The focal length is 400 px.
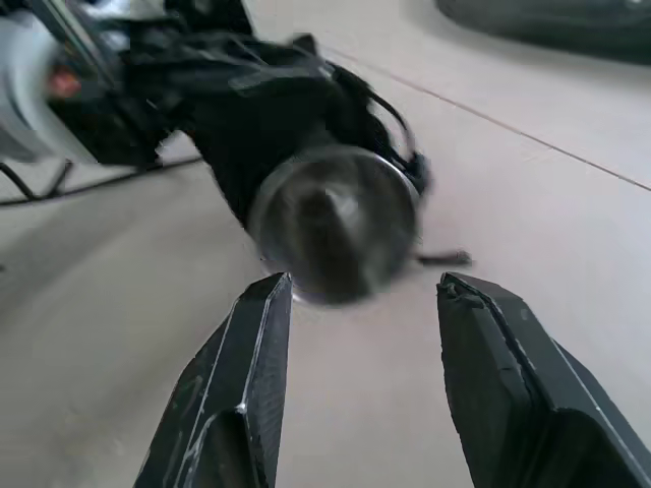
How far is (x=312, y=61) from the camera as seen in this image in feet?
0.446

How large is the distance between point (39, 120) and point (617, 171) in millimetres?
306

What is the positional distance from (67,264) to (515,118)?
13.12 inches

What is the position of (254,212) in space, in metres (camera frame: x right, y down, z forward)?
(-0.023, -0.010, 0.137)

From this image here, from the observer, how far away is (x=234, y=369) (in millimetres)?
63

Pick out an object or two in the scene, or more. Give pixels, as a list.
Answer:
- thin dark cord (439, 258)

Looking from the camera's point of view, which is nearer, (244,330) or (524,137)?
(244,330)

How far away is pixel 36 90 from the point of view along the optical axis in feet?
0.482

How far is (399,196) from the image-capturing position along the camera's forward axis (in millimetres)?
142

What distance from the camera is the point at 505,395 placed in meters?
0.060

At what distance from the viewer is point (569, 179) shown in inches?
9.70

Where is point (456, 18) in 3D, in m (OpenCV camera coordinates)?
(0.124, -0.208, 0.370)

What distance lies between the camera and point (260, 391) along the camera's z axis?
65 millimetres

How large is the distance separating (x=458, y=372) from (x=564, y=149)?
239 millimetres

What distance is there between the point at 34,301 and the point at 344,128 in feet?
0.800

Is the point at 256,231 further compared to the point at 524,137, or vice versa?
the point at 524,137

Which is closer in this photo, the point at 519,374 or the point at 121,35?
the point at 519,374

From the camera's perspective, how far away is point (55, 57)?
0.144 m
